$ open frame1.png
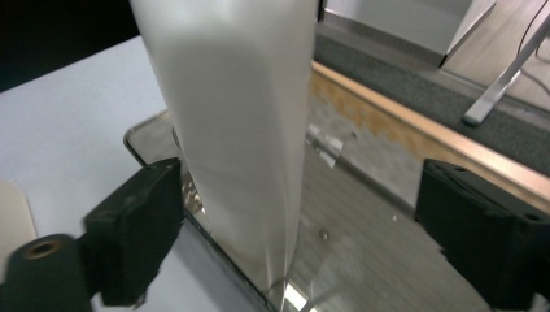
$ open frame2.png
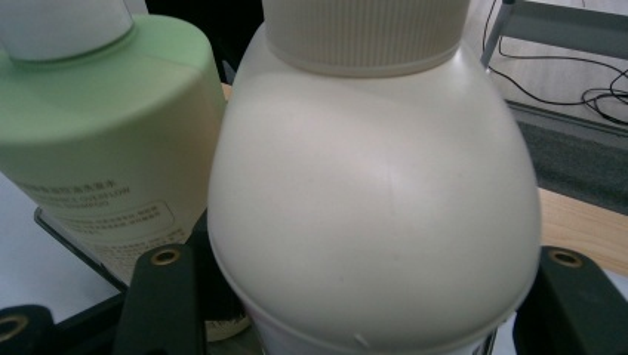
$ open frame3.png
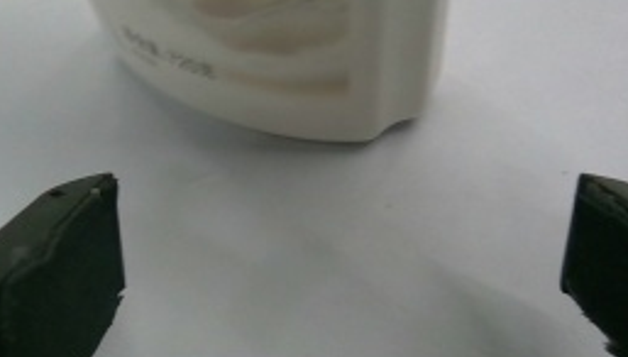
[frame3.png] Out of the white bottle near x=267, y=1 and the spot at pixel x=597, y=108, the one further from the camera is the spot at pixel x=597, y=108.
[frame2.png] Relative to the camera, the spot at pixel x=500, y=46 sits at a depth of 175.3 centimeters.
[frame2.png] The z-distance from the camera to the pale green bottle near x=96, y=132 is 8.5 centimeters.
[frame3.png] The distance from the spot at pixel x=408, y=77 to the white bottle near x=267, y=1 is 4.1 centimeters.
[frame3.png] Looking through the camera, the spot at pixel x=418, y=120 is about 14.8 centimeters away.
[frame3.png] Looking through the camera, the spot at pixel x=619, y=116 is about 14.8 centimeters away.
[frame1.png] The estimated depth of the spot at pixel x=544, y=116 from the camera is 120.2 centimeters.
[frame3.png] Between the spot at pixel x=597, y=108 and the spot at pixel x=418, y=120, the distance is 4.9 centimeters.
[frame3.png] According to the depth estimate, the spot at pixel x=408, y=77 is 12.6 centimeters from the camera.
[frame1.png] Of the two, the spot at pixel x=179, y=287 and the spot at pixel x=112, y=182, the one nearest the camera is the spot at pixel x=179, y=287.
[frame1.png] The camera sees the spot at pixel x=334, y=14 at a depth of 169.4 centimeters.
